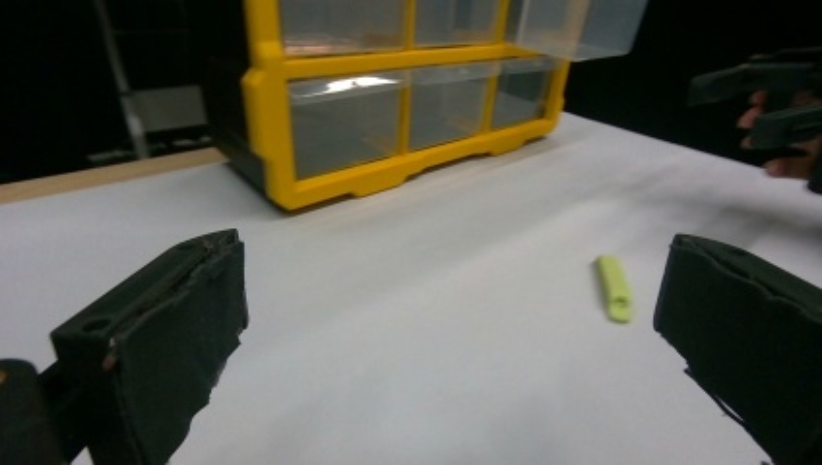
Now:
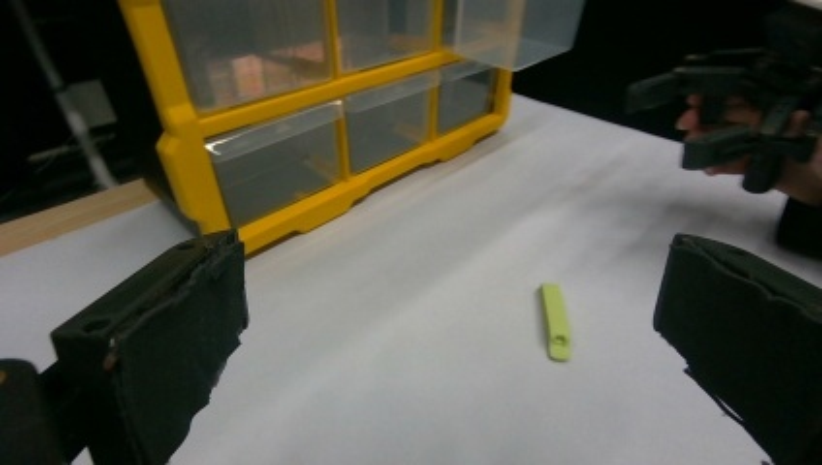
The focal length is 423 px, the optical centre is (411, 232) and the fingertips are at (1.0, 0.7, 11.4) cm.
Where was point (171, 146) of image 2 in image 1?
[257, 79]
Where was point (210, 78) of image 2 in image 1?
[298, 28]
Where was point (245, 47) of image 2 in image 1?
[328, 12]
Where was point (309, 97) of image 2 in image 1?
[381, 62]
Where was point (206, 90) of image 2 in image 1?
[293, 37]
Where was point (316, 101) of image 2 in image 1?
[388, 67]
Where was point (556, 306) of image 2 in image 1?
[616, 273]
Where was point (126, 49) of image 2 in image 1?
out of view
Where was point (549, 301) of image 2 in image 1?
[608, 269]
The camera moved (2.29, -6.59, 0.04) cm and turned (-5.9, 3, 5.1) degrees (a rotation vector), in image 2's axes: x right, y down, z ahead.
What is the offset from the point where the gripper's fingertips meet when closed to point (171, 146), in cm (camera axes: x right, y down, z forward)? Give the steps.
In image 1: (257, 79)
Lens distortion: small
Without the rotation = (257, 79) rotated by (5.9, -3, -5.1) degrees = (208, 40)
Shift in y = 40 - 146 = -106 px
Pixels from centre = 40 - 232 = -192 px
Depth = (focal length · move down - pixels from centre · move ahead) / shift = (423 · (-6.59) - (-192) · 0.04) / (-106) = (-2787.57 - (-7.68)) / (-106) = -2779.89 / (-106) = 26.2 cm
Right of the camera ≈ -15.0 cm
Down from the camera ≈ -5.4 cm
Offset = (right, down, depth) - fingertips = (-15.0, -5.4, 26.2) - (1.0, 0.7, 11.4) = (-16.0, -6.1, 14.8) cm
Between the fingers? no
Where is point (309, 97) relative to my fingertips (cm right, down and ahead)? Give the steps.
In image 1: (381, 62)
Lens distortion: small
Without the rotation = (381, 62) rotated by (5.9, -3, -5.1) degrees = (339, 12)
Shift in y = 12 - 97 = -85 px
Pixels from centre = 12 - 232 = -220 px
Depth = (focal length · move down - pixels from centre · move ahead) / shift = (423 · (-6.59) - (-220) · 0.04) / (-85) = (-2787.57 - (-8.8)) / (-85) = -2778.77 / (-85) = 32.7 cm
Right of the camera = (x - centre x) · depth / focal length = (309 - 411) · 32.7 / 423 = -7.9 cm
Down from the camera = (y - centre y) · depth / focal length = (97 - 232) · 32.7 / 423 = -10.4 cm
Offset = (right, down, depth) - fingertips = (-7.9, -10.4, 32.7) - (1.0, 0.7, 11.4) = (-8.9, -11.1, 21.3) cm
Between the fingers? no
